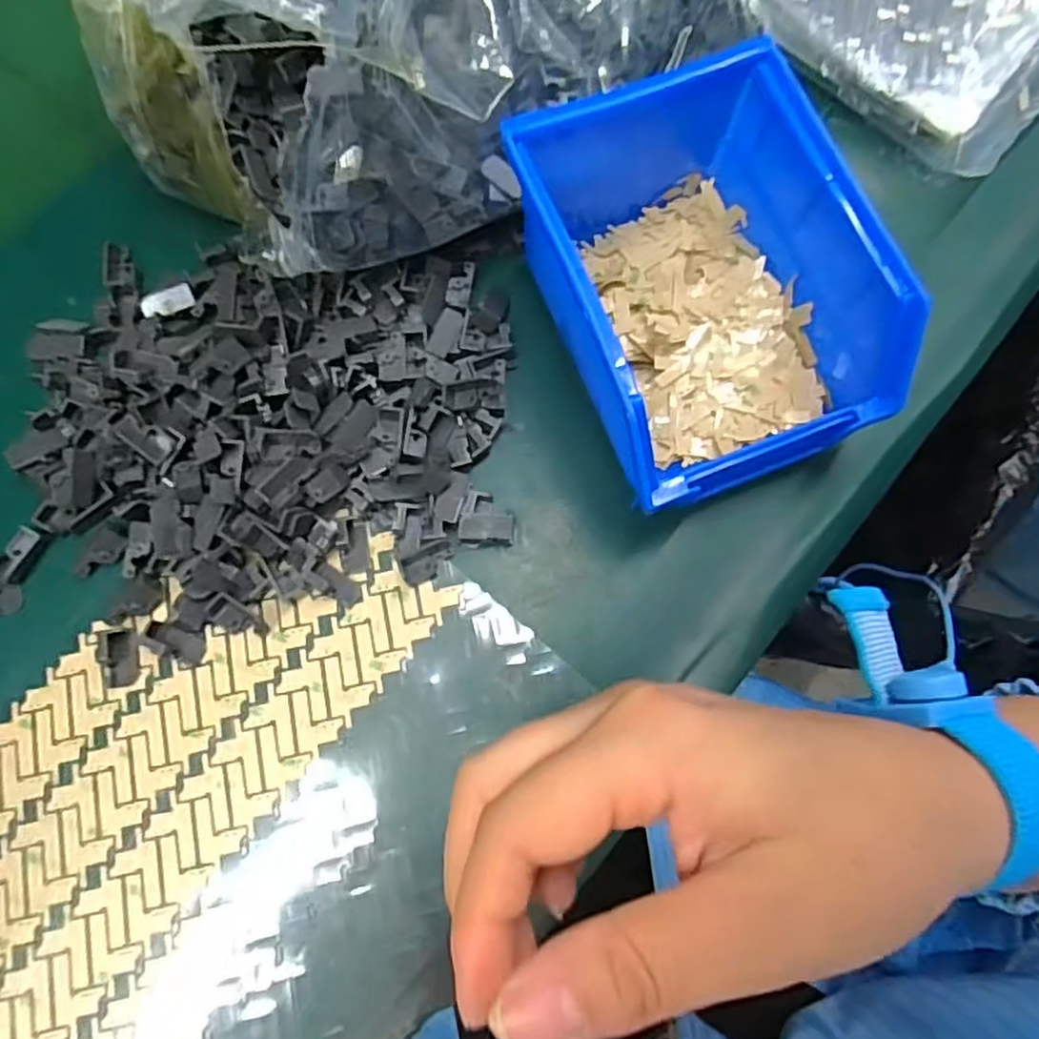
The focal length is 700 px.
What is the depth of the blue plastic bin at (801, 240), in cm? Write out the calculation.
Edge pixels: (629, 83), (804, 460)
Real size ~ 15.7 cm
Size in pixels = sqrt((804 - 629)**2 + (460 - 83)**2) = 416 px
Depth = focal length * real size / size in pixels = 700 * 15.7 / 416 = 26.4 cm
